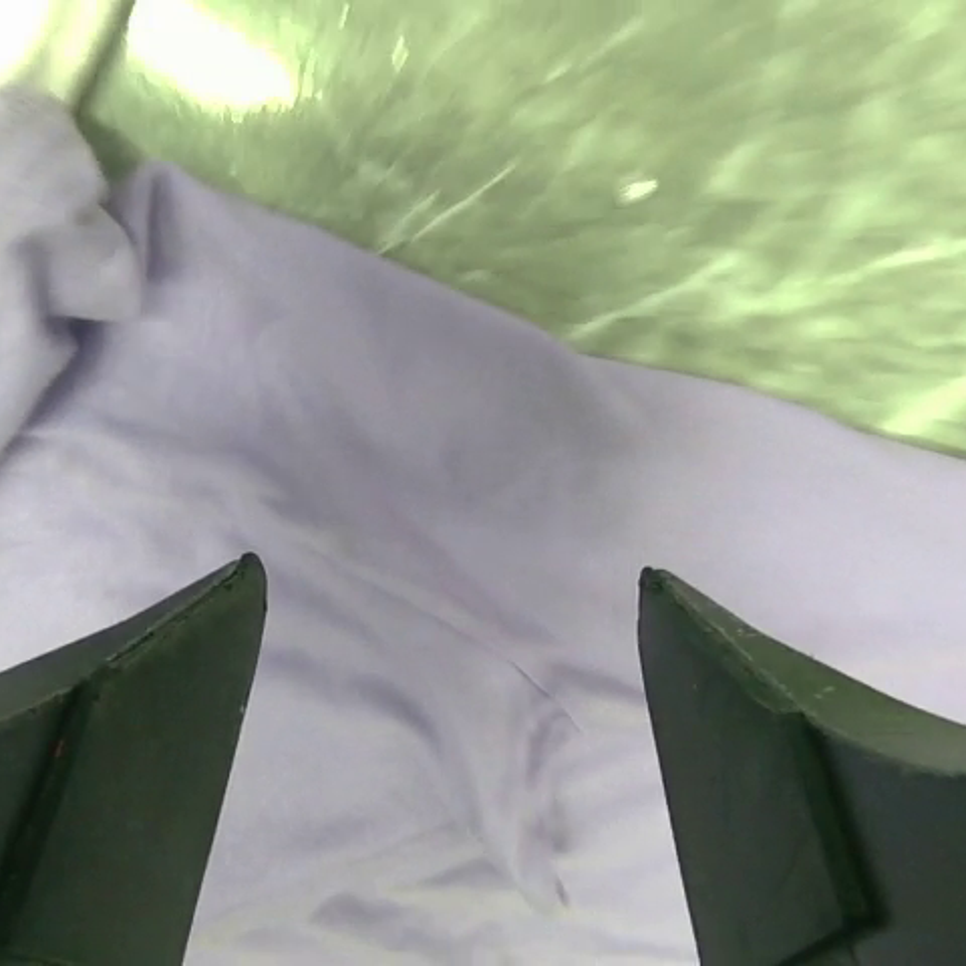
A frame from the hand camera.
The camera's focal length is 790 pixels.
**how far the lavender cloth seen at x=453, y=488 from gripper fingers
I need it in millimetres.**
81 millimetres

